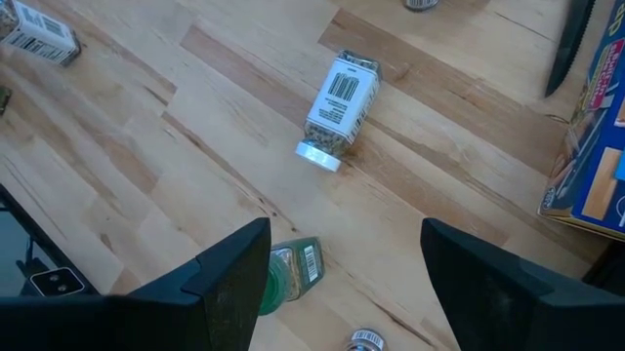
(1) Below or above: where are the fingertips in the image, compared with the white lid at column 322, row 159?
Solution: below
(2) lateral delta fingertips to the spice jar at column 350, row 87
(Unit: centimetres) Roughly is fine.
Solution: 2 centimetres to the right
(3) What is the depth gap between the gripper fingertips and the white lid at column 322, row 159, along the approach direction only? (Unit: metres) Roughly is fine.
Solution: 0.18 metres
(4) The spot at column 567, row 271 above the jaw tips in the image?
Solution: no
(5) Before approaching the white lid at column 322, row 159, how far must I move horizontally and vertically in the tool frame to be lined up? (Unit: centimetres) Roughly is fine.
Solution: 1 centimetre to the left, 3 centimetres down
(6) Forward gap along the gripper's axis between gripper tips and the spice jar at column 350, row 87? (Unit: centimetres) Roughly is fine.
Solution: 20 centimetres
